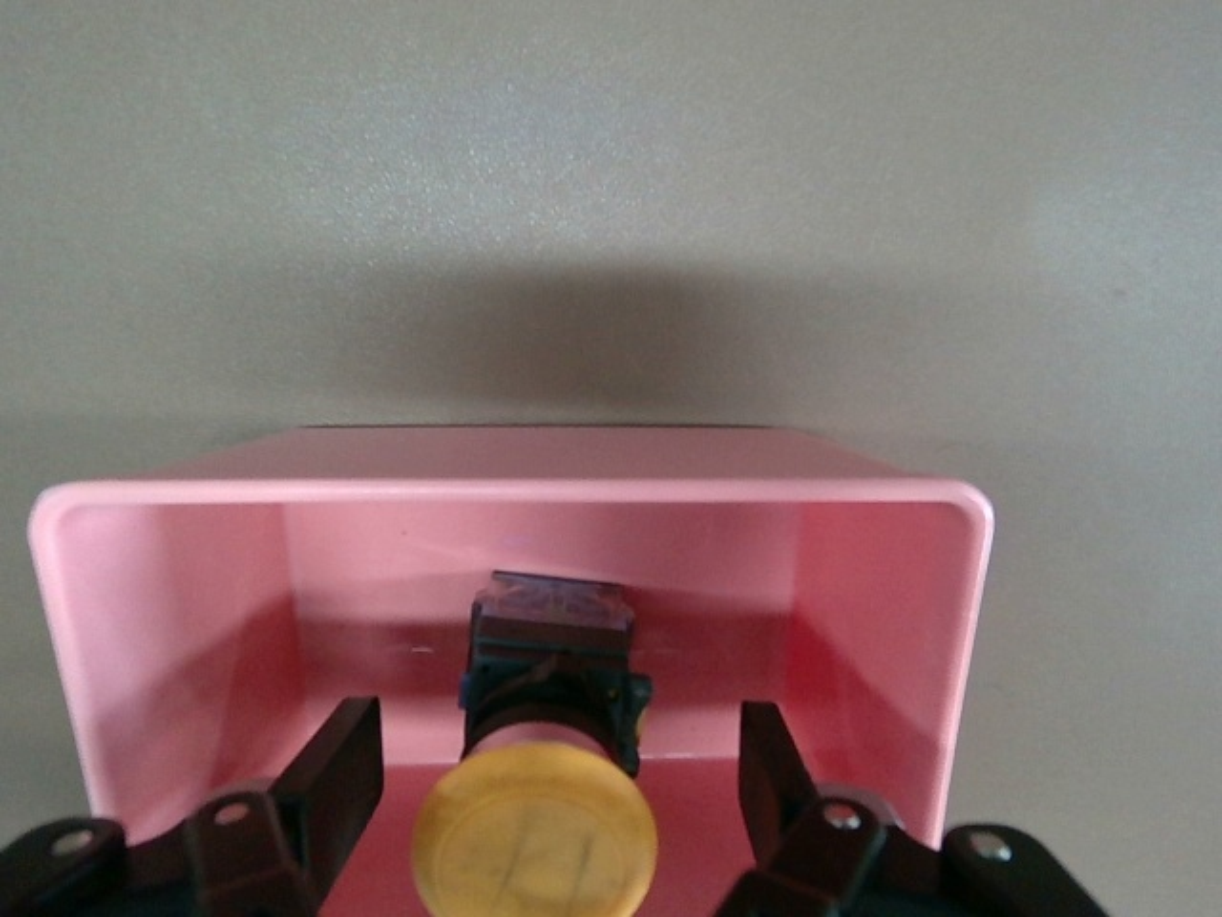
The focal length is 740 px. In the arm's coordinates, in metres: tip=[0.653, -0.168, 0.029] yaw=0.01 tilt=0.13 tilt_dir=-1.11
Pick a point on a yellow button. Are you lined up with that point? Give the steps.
Yellow button: pixel (535, 835)
Where the gripper would land: (566, 660)
Error right in the picture: about -0.004 m
Error up in the picture: about 0.015 m (measured in the arm's xy plane; from this camera angle, the point appears below the landing spot)
Picture right, in the arm's axes = (cos(yaw), sin(yaw)) = (cos(0.01), sin(0.01)) = (1.000, 0.010)
Picture up, in the arm's axes = (-sin(yaw), cos(yaw)) = (-0.010, 1.000)
Move = error right * picture right + error up * picture up = -0.004 * (1.000, 0.010) + 0.015 * (-0.010, 1.000) = (-0.004, 0.015) m
Target = tip + move = (0.653, -0.168) + (-0.004, 0.015) = (0.649, -0.153) m
Length of the move = sqrt((-0.004)^2 + 0.015^2) = 0.016 m
Lined up (within 0.02 m)? 0.016 < 0.02, so yes
